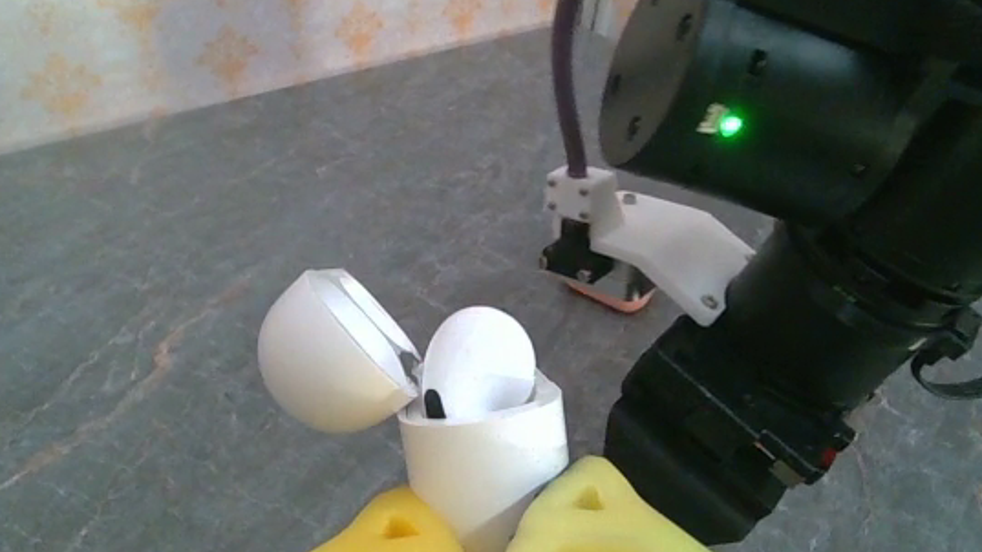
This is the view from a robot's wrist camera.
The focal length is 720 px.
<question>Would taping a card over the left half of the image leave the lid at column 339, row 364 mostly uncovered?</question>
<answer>no</answer>
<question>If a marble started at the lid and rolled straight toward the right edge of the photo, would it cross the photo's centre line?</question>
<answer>yes</answer>
